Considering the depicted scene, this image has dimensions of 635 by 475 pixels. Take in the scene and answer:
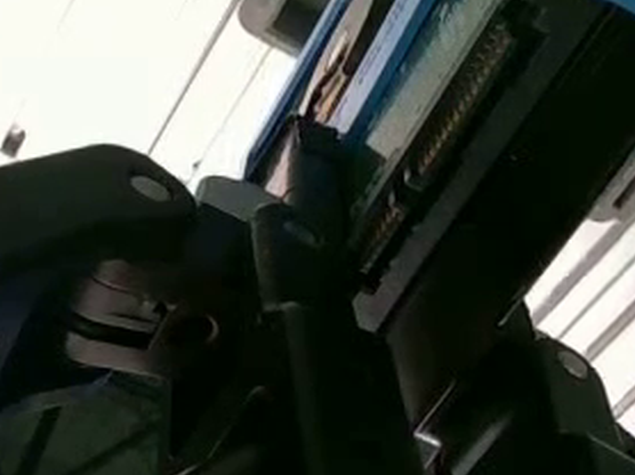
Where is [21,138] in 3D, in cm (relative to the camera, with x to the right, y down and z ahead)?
(-14.8, -4.9, 45.6)

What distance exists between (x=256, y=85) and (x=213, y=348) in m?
0.330

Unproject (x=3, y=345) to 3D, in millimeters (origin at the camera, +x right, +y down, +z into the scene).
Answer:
(-33, 12, 96)

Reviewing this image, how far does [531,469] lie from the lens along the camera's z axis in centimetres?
10.9

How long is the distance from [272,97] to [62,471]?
1115 mm

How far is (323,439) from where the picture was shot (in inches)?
3.15

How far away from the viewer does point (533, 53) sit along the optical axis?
0.105 m

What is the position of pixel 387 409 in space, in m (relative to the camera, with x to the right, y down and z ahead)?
(0.007, 0.017, 0.089)

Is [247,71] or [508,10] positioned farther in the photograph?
[247,71]

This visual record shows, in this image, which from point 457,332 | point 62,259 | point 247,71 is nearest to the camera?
point 62,259

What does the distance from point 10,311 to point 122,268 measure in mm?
16

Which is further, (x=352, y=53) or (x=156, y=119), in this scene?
(x=156, y=119)

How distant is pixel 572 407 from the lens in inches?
4.48

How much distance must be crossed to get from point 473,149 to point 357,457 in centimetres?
4.6

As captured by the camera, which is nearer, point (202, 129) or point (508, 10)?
point (508, 10)

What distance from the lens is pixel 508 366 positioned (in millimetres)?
127

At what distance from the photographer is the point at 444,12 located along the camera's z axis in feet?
0.449

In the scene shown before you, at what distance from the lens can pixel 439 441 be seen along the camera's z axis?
0.422ft

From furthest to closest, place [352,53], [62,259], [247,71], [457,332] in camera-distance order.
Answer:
[247,71] → [352,53] → [457,332] → [62,259]

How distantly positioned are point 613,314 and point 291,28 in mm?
232

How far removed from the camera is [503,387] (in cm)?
12.5

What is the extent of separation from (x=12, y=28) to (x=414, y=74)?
33.2 centimetres

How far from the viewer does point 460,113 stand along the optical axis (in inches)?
4.35
